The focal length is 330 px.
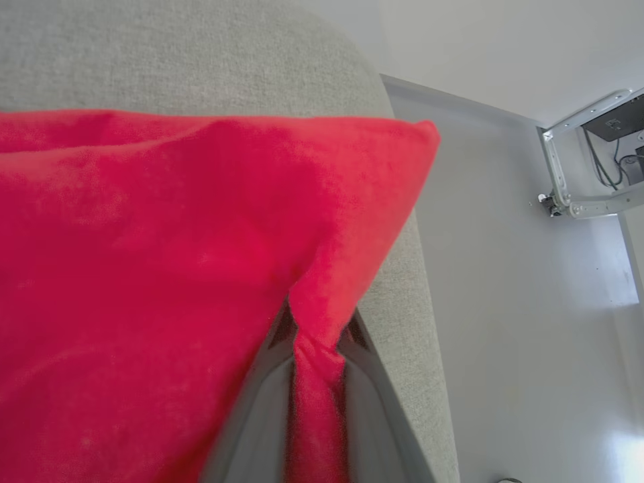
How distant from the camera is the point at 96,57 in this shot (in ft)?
0.544

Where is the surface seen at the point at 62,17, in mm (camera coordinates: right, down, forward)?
(-132, -114, 167)

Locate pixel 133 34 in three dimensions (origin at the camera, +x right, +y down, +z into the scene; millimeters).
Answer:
(-101, -111, 181)

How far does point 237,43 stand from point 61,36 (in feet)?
0.308

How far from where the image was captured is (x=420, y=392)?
0.592 ft

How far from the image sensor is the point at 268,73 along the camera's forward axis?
0.217 meters

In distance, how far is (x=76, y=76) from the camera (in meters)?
0.157

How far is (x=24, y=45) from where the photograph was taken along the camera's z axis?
0.500ft

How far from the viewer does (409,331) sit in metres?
0.193

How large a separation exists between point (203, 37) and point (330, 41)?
0.105 m

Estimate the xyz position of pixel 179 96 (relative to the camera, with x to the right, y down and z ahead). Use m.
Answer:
(-0.075, -0.076, 0.177)

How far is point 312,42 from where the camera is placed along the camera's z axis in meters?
0.253

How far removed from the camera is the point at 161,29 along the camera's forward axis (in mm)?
190

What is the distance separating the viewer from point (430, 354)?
0.194m

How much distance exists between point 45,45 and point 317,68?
0.520 feet
